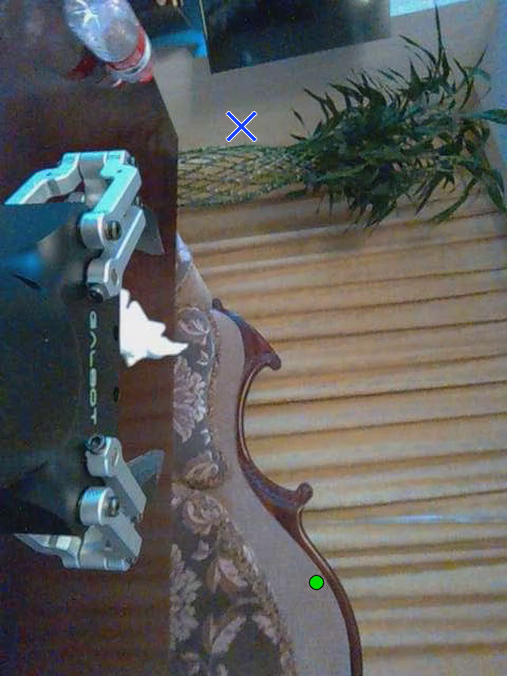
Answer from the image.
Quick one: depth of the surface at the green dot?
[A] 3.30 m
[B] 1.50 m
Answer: B
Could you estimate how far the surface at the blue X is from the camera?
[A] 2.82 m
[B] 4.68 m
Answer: A
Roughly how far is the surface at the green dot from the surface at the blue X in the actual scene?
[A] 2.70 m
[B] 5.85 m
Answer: A
